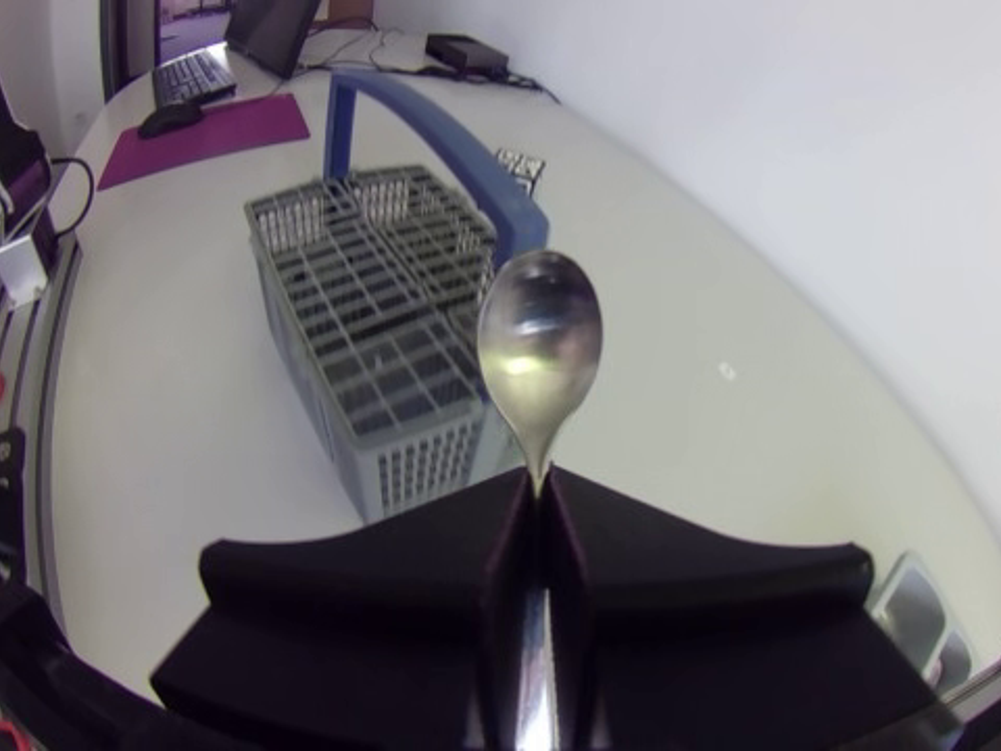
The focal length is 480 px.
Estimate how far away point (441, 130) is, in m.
0.181
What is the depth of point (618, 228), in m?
0.599
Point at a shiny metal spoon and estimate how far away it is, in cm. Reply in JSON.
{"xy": [543, 334], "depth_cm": 11.0}
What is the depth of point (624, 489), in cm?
34.1
